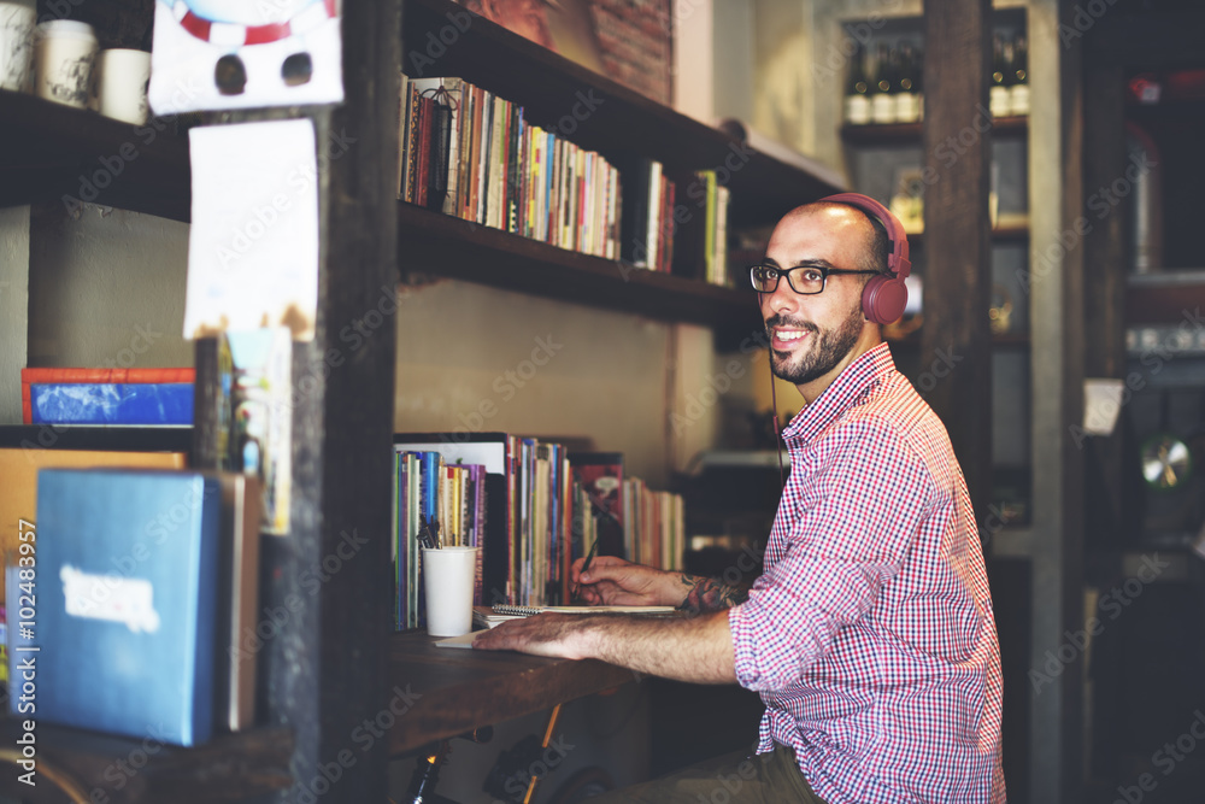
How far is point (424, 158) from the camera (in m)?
1.868
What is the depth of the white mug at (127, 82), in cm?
139.0
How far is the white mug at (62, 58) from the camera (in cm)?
134.3
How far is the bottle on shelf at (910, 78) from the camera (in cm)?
414.5
